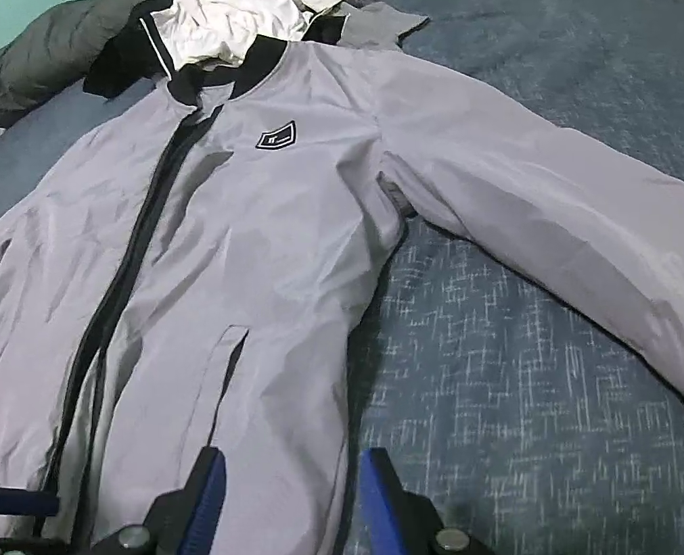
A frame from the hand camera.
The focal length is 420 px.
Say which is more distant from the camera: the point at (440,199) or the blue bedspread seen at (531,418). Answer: That's the point at (440,199).
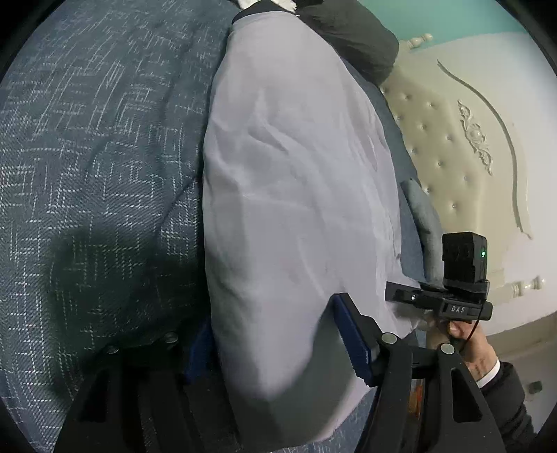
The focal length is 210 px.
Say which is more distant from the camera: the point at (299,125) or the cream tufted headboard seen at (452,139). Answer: That's the cream tufted headboard seen at (452,139).
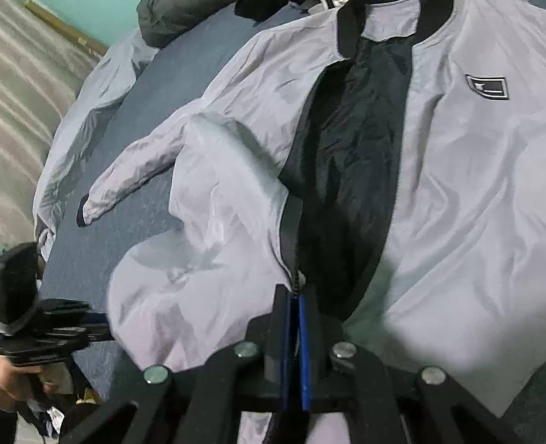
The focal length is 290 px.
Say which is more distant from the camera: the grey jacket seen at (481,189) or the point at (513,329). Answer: That's the grey jacket seen at (481,189).
